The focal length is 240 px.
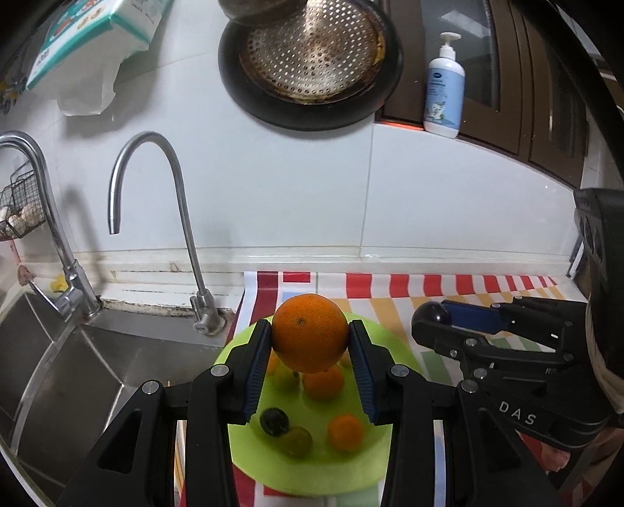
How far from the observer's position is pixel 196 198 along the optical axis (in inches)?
12.39

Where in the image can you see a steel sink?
[78,374]

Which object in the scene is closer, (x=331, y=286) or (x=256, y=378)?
(x=256, y=378)

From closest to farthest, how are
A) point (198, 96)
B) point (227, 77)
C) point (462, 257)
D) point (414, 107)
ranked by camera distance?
1. point (227, 77)
2. point (198, 96)
3. point (414, 107)
4. point (462, 257)

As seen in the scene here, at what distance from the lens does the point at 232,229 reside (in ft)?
1.132

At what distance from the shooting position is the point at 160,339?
0.289 meters

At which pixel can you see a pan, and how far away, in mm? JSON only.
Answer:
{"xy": [308, 59], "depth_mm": 188}

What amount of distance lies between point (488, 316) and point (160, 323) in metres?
0.403

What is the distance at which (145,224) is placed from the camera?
0.331 meters

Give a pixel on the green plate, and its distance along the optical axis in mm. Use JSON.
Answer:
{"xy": [351, 464], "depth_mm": 147}

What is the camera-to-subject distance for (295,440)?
0.156 metres

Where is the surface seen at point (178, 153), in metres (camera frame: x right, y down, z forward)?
(-0.185, -0.157, 0.276)

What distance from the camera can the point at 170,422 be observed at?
58 mm

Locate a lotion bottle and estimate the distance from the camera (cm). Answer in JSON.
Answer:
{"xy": [445, 98], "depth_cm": 24.5}

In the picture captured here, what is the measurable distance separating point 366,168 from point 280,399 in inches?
11.80

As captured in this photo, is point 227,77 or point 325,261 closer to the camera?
point 227,77

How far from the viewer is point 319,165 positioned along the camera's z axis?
0.299m

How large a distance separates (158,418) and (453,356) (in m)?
0.141

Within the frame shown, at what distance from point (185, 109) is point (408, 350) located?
1.368 feet

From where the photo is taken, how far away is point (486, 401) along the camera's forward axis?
0.053 metres

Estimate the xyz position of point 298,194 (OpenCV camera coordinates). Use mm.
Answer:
(-15, -97, 321)
